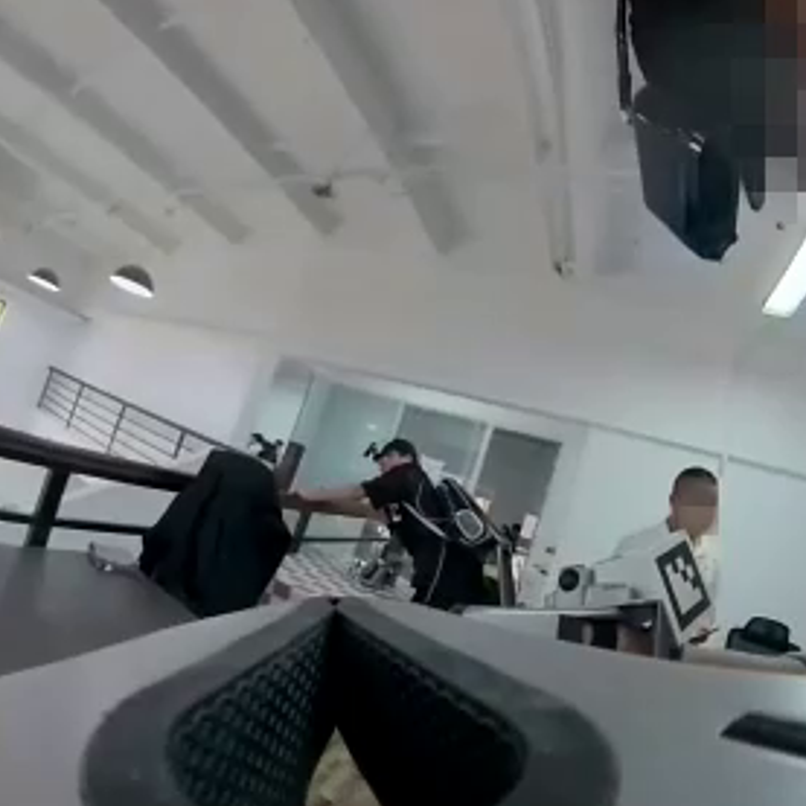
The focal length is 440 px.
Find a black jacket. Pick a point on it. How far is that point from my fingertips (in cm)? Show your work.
Where the fingertips would meet: at (372, 586), depth ≈ 11.0 cm
Black jacket: at (216, 548), depth ≈ 102.9 cm
Ahead = object depth - fingertip depth = 102.9 - 11.0 = 91.9 cm
Right of the fingertips ≈ -32.1 cm
Down from the fingertips ≈ 35.4 cm
Distance = √(ahead² + right² + down²) = √(91.9² + (-32.1)² + 35.4²) = 103.6 cm
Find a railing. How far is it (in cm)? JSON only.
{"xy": [158, 443], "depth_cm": 462.6}
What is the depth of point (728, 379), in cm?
284.7
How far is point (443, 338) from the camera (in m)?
3.838
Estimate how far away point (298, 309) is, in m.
4.517
